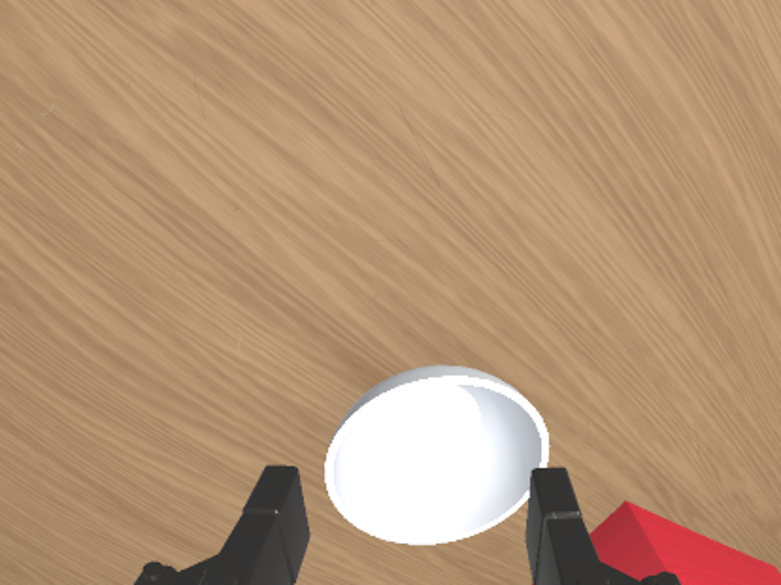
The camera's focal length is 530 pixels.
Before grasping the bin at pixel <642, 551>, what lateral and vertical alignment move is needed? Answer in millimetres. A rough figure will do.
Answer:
right 112mm / down 107mm
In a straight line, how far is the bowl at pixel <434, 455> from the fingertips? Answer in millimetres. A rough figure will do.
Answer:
97mm
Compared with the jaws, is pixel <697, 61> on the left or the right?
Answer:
right
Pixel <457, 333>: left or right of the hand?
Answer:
right
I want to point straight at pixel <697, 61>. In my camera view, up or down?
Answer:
up
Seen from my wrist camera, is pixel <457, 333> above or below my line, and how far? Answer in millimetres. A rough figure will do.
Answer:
up 20mm
